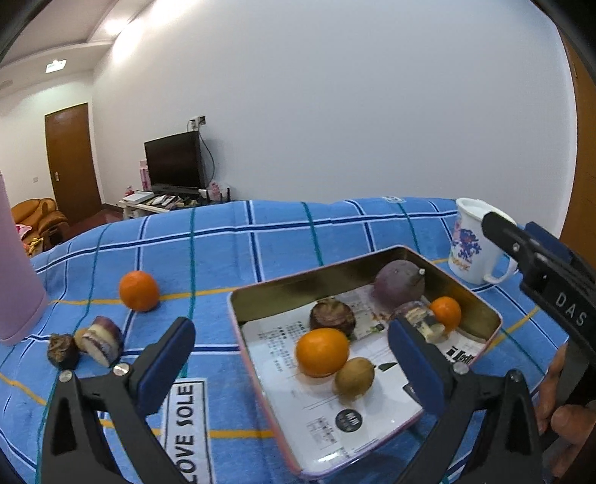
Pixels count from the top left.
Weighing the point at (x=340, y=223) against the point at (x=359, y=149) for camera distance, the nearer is the point at (x=340, y=223).
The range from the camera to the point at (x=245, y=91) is 1260 mm.
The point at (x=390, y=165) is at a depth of 1087 mm.
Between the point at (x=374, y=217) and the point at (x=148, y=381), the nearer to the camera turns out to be the point at (x=148, y=381).
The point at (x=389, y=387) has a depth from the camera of 143 mm.
